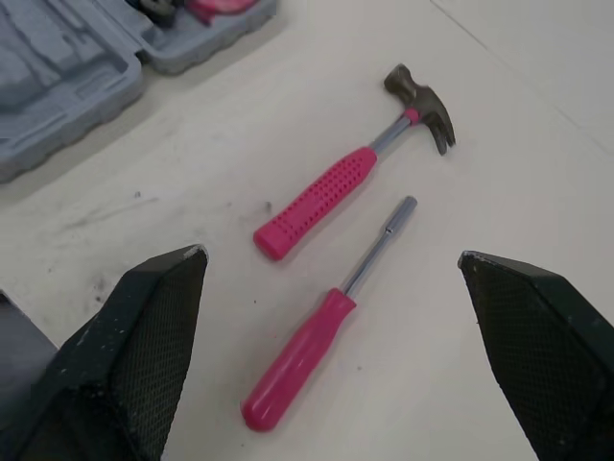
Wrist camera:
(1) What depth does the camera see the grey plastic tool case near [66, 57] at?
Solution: 22.7 cm
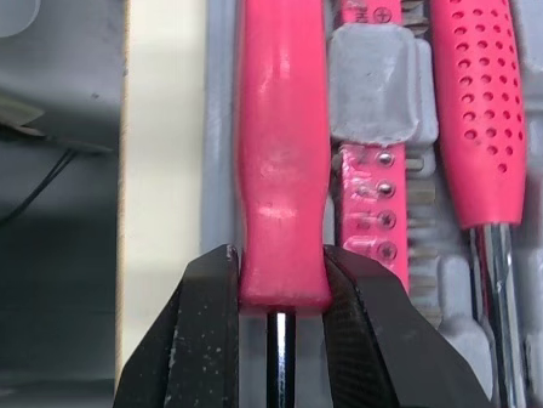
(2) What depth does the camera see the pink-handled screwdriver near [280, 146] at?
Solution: 10.0 cm
